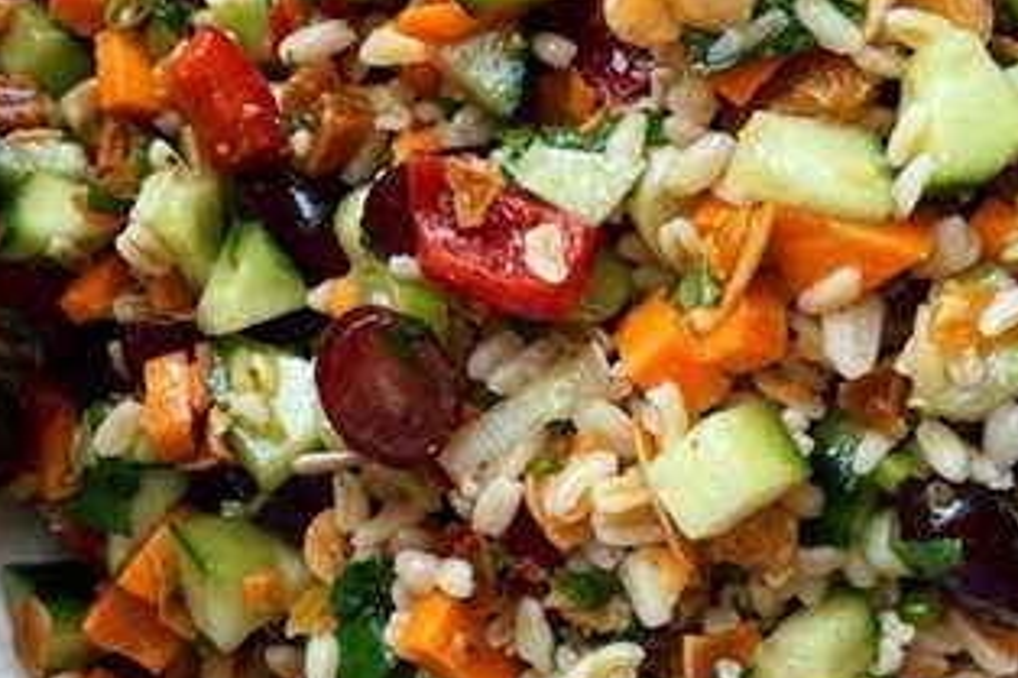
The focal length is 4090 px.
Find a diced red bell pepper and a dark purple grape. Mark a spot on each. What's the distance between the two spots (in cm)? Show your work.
Diced red bell pepper: pixel (500, 248), depth ≈ 46.8 cm
Dark purple grape: pixel (983, 553), depth ≈ 45.4 cm
Difference in the image plane ≈ 6.2 cm
Depth difference = 46.8 - 45.4 = 1.4 cm
Total distance = √(difference in the image plane² + depth difference²) = √(6.2² + 1.4²) = 6.4 cm
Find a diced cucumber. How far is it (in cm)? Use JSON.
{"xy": [727, 468], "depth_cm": 45.3}
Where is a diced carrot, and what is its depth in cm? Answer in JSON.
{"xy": [844, 248], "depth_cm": 45.4}
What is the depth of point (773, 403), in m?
0.46
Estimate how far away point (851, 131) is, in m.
0.46
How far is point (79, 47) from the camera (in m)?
0.51
